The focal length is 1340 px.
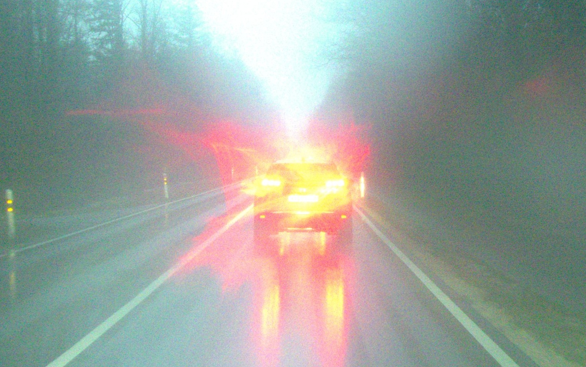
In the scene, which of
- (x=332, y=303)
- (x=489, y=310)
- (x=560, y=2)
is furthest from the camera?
(x=560, y=2)

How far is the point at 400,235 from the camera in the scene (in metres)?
22.6

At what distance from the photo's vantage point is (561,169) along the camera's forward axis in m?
45.7

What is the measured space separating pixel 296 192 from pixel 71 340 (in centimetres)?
1201

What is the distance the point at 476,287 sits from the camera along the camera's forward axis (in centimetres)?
1621

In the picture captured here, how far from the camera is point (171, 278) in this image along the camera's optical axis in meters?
17.1

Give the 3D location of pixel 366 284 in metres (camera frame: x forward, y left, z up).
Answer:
(22.45, -1.23, -1.68)

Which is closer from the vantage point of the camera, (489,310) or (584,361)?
(584,361)

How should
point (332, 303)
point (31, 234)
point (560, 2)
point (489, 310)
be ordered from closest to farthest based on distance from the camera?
point (489, 310)
point (332, 303)
point (31, 234)
point (560, 2)

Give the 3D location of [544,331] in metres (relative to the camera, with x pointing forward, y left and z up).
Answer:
(12.00, -2.27, -1.32)

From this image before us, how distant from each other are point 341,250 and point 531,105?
2864 centimetres

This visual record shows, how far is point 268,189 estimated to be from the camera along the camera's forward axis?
22474 mm

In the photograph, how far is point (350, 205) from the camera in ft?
73.7

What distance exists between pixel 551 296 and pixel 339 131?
6992mm

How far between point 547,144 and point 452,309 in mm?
35884

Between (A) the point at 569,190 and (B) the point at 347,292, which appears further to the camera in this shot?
(A) the point at 569,190

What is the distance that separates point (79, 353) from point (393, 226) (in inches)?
489

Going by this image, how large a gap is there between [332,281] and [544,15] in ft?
65.7

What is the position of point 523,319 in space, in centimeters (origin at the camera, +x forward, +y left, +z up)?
(1284, -222, -130)

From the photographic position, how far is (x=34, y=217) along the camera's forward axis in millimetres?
27557

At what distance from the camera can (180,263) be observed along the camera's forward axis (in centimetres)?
1810

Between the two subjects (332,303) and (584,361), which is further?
(332,303)

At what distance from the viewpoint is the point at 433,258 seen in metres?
20.6
